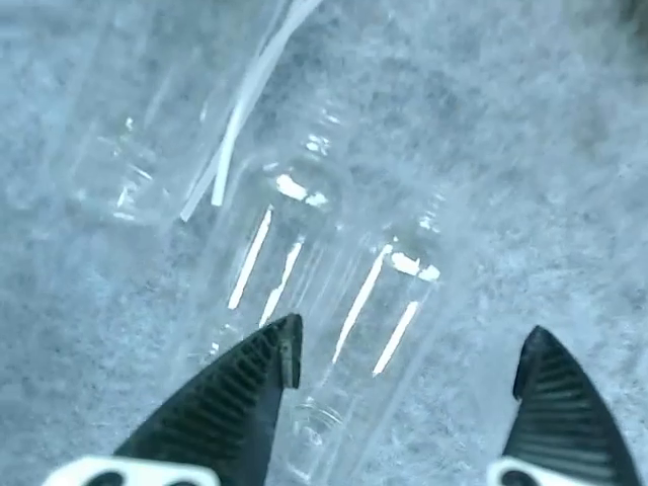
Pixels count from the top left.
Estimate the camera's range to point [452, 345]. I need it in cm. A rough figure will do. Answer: 18 centimeters.
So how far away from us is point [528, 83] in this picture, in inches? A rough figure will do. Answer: 6 inches from the camera.
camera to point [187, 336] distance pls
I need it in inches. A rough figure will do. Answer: Around 7 inches.
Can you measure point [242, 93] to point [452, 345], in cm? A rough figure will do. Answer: The distance is about 12 centimeters.
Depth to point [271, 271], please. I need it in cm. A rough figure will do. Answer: Roughly 18 centimeters from the viewpoint.
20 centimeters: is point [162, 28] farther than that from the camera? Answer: nope
